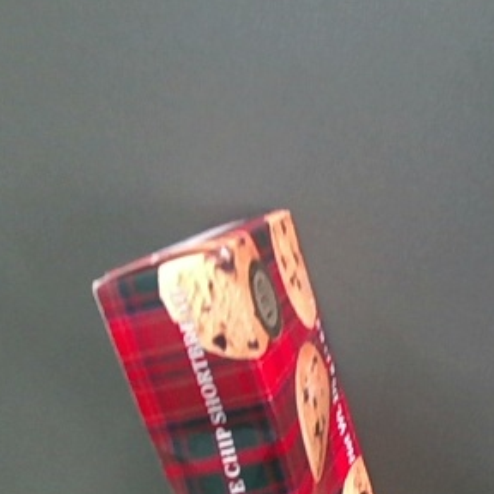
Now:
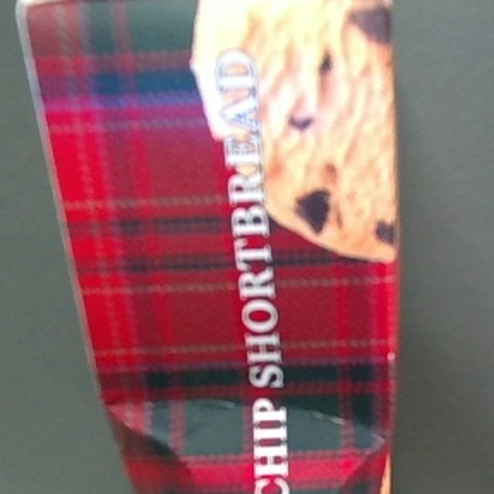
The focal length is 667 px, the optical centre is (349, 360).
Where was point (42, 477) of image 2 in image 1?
[154, 492]
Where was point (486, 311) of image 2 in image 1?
[447, 363]
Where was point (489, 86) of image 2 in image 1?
[440, 228]
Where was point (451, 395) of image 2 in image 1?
[429, 418]
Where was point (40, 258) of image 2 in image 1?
hidden
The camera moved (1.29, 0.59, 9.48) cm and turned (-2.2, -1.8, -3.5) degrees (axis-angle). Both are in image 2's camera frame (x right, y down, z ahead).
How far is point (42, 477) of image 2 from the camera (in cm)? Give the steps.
Same point in image 1: (154, 492)
Lens distortion: small
Without the rotation = (154, 492) rotated by (2.2, 1.8, 3.5) degrees = (171, 453)
Parallax in x = 171 - 42 = 129 px
Pixels from centre = 171 - 349 = -178 px
Depth = (focal length · move right - pixels from centre · move ahead) / parallax = (667 · 1.29 - (-178) · 9.48) / 129 = (860.43 - (-1687.44)) / 129 = 2547.87 / 129 = 19.8 cm
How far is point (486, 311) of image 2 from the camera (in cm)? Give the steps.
Same point in image 1: (447, 363)
Lens distortion: small
Without the rotation = (447, 363) rotated by (2.2, 1.8, 3.5) degrees = (469, 344)
Parallax in y = 344 - 311 = 33 px
Pixels from centre = 344 - 360 = -16 px
Depth = (focal length · move down - pixels from centre · move ahead) / parallax = (667 · 0.59 - (-16) · 9.48) / 33 = (393.53 - (-151.68)) / 33 = 545.21 / 33 = 16.5 cm
